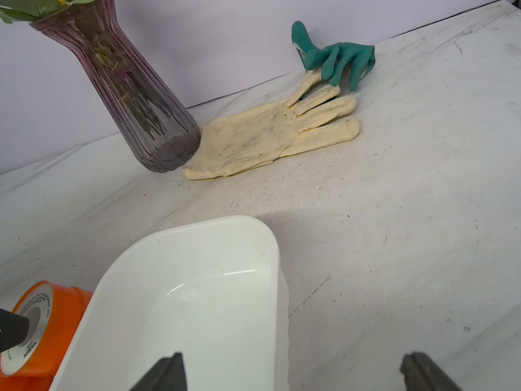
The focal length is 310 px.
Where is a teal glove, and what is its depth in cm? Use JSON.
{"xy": [341, 53], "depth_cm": 43.0}
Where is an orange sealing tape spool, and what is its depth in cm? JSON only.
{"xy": [49, 304], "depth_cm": 25.9}
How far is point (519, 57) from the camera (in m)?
0.381
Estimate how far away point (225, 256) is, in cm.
29.0
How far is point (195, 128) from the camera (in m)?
0.473
